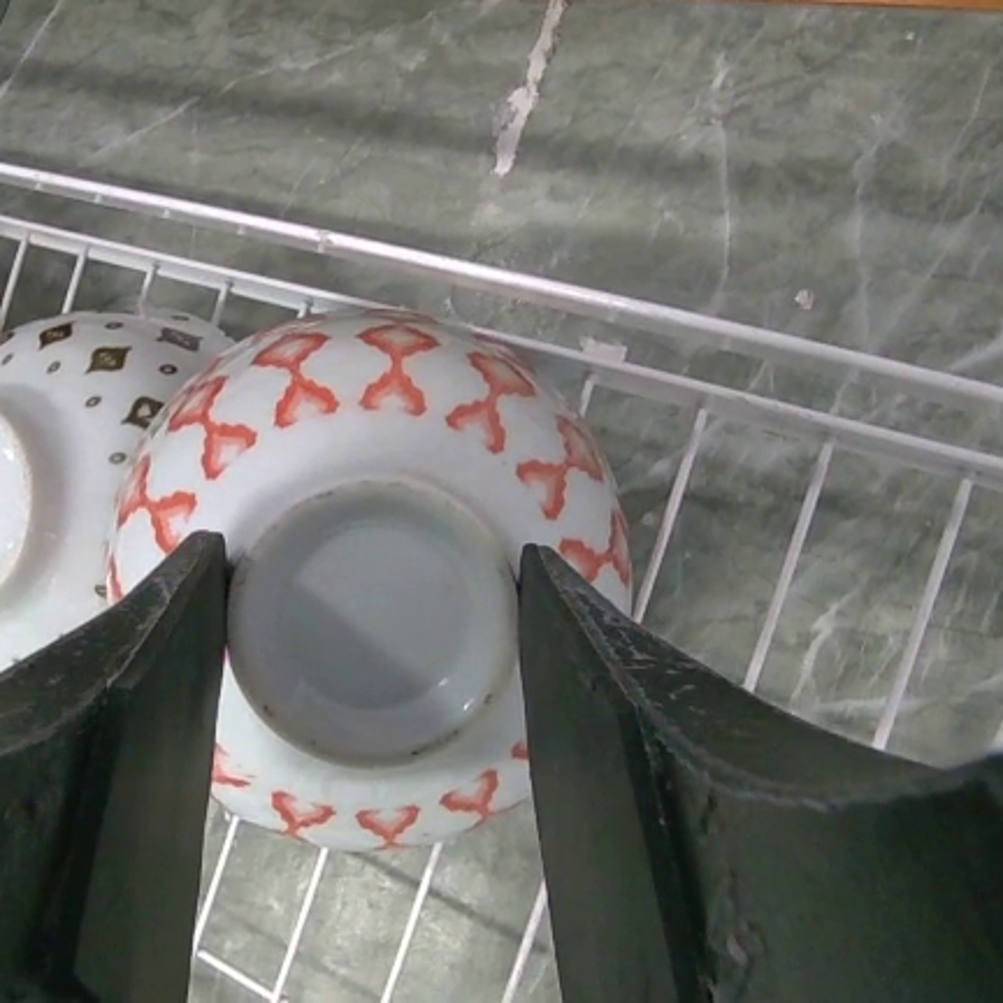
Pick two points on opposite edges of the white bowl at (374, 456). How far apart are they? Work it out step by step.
True size ~ 9.9 cm
Edge pixels: (257, 338), (503, 807)
Apparent size = sqrt((503 - 257)**2 + (807 - 338)**2) = 530 px
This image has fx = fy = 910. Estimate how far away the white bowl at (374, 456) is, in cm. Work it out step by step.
Depth = focal length * true size / apparent size = 910 * 9.9 / 530 = 17.0 cm
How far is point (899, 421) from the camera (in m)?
0.22
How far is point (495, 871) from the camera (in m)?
0.25
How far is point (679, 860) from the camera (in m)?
0.06
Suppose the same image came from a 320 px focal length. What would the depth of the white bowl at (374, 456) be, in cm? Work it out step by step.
Depth = focal length * true size / apparent size = 320 * 9.9 / 530 = 6.0 cm
